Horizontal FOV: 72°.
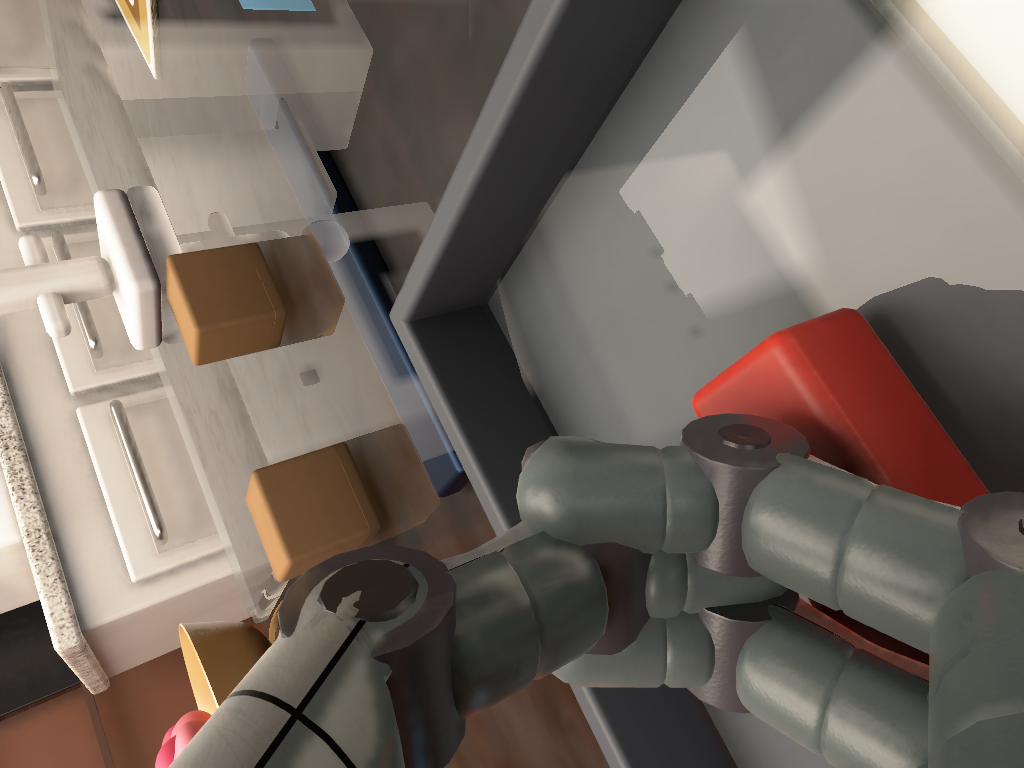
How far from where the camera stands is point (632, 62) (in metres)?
0.140

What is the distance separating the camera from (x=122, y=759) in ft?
5.580

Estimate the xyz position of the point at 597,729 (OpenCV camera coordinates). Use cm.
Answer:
(2.0, 8.2, 16.7)

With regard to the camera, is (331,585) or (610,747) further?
(610,747)

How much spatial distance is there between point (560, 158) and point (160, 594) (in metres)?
1.308

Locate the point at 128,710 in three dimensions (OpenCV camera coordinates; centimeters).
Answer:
(-95.1, 81.0, 175.0)

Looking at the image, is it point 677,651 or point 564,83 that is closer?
point 677,651

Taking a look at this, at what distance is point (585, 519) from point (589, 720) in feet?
0.341

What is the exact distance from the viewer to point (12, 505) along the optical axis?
1295mm

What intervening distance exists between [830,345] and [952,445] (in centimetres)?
2.3

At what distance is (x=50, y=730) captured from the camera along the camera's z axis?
65.90 inches

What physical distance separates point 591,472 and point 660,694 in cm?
11.0

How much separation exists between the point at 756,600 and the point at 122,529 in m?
1.365

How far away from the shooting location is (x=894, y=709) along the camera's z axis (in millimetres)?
81

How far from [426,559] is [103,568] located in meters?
1.357

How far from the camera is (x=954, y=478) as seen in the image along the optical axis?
0.328 feet

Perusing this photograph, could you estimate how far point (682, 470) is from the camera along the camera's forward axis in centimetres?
8.8

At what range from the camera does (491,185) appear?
0.155 m

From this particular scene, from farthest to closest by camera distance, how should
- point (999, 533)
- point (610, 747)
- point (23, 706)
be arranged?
point (23, 706) → point (610, 747) → point (999, 533)

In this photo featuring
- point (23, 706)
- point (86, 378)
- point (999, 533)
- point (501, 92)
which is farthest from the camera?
point (23, 706)

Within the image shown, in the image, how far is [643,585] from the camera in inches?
3.70

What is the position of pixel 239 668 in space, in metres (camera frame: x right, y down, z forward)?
(-0.221, 0.231, 0.572)

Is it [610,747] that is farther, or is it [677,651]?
[610,747]
